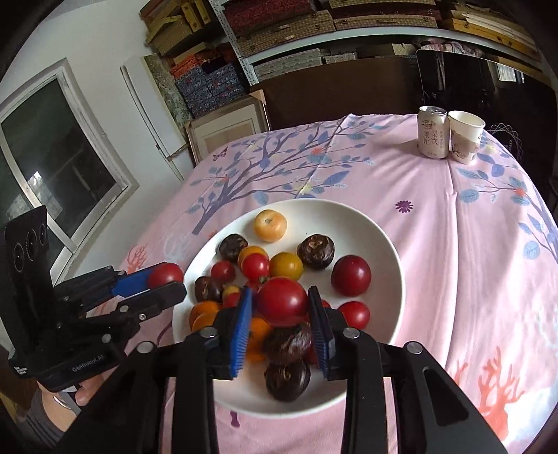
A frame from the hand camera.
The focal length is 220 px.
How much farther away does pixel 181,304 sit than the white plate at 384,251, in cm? 4.2
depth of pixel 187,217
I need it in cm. 44.3
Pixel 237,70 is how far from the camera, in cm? 102.6
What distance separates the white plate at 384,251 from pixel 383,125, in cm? 40.5
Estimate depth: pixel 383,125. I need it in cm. 43.5
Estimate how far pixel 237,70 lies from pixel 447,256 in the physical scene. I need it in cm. 143.7
